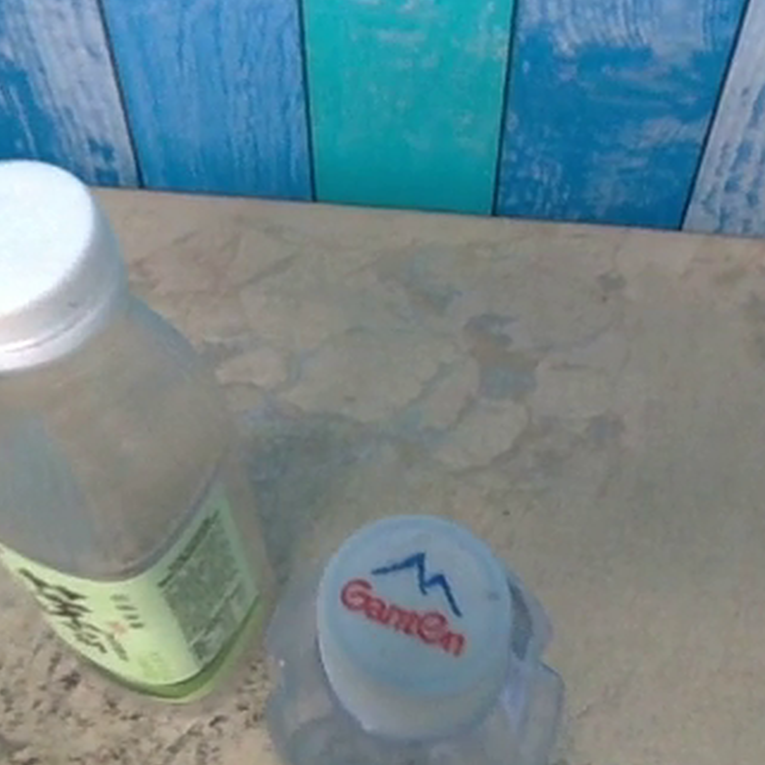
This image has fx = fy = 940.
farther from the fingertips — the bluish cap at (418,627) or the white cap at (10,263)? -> The white cap
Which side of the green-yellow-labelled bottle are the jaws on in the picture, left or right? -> Right
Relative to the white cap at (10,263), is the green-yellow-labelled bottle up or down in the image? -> Down
